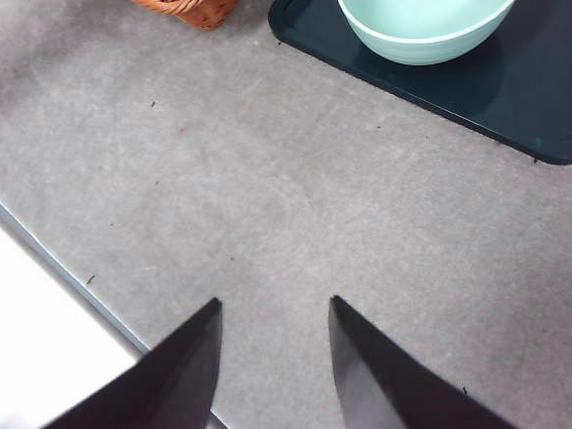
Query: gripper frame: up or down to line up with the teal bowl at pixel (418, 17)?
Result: up
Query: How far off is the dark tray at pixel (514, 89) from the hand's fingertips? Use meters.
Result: 0.264 m
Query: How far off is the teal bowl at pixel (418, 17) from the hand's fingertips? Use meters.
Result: 0.301 m
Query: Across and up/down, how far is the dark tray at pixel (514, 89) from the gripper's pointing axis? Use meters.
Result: right 0.161 m, up 0.035 m
